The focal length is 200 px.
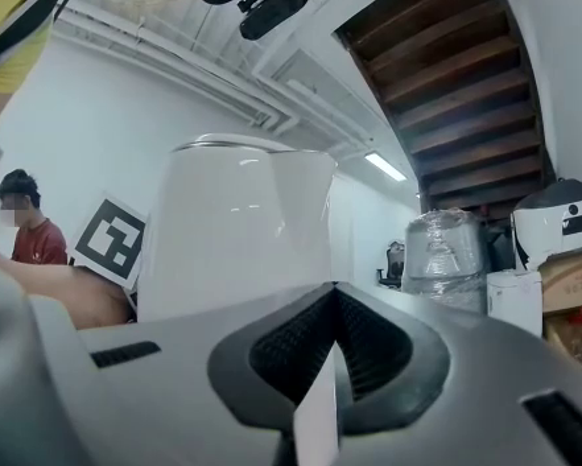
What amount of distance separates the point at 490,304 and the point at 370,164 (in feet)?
11.529

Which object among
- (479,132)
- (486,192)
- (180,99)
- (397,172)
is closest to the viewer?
(479,132)

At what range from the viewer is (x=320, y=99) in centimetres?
169.6

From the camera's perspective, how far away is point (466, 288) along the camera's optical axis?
0.889 meters

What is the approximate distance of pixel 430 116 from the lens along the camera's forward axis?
1202 mm

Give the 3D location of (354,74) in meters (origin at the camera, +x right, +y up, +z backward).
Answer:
(0.519, 1.405, -1.358)

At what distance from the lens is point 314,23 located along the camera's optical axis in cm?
94.7

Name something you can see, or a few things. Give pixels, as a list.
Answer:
- thin white strip [314,440]

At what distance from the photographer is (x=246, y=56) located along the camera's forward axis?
152.5cm

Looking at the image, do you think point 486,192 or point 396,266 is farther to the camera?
point 396,266

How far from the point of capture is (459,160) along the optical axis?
52.93 inches

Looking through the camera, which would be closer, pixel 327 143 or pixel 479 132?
pixel 479 132

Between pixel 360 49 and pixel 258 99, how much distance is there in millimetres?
1150

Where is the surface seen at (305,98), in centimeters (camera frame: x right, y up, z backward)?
(10.3, 137.1, -175.2)

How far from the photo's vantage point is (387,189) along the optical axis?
3.965 m

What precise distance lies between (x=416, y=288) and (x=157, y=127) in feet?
8.335

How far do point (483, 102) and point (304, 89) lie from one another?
1.614 meters

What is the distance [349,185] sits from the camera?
319.4 centimetres
